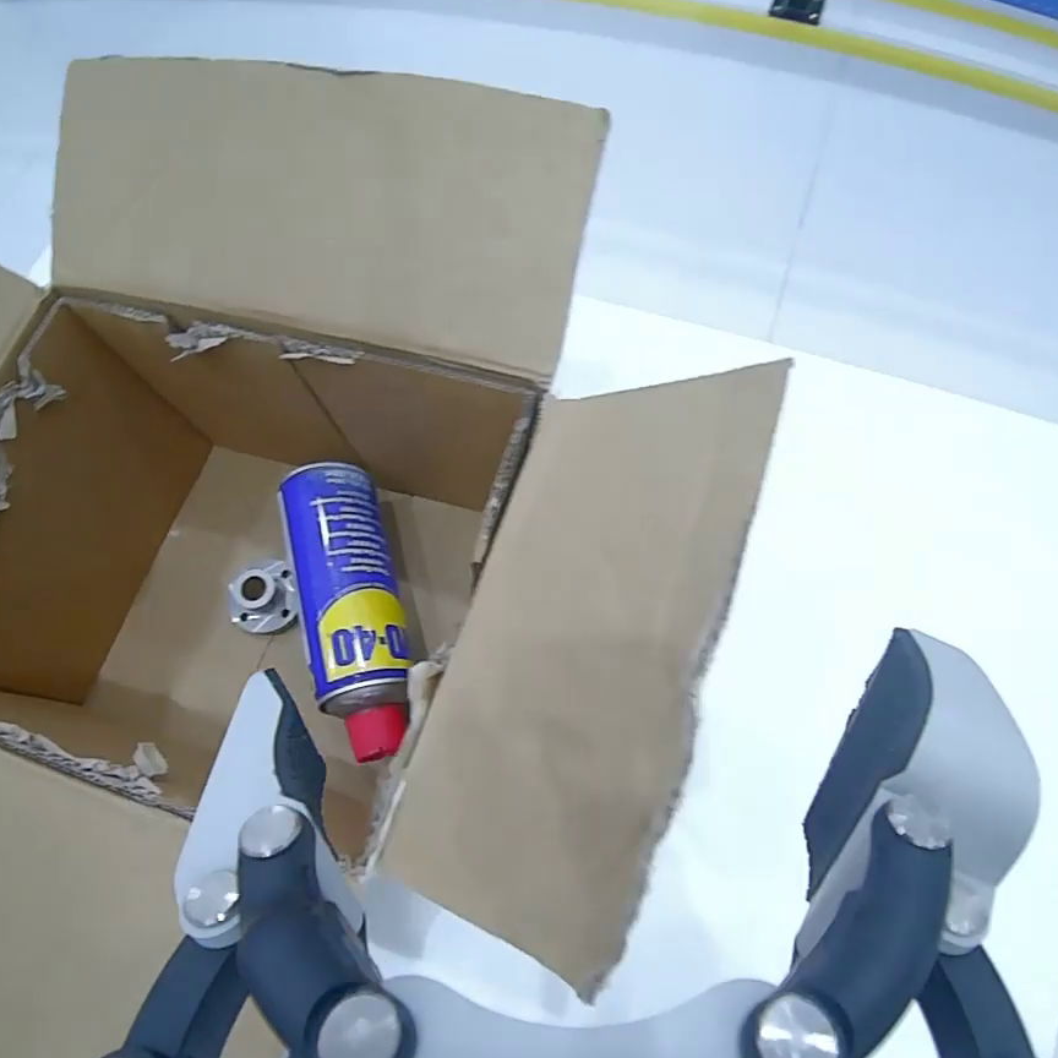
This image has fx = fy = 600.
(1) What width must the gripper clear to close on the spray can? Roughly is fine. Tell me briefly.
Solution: About 6 cm, judging by the image.
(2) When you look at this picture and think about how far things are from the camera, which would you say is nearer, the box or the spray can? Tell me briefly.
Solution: Looks like the box.
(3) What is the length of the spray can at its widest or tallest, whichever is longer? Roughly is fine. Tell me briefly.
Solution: About 20 cm, I think.
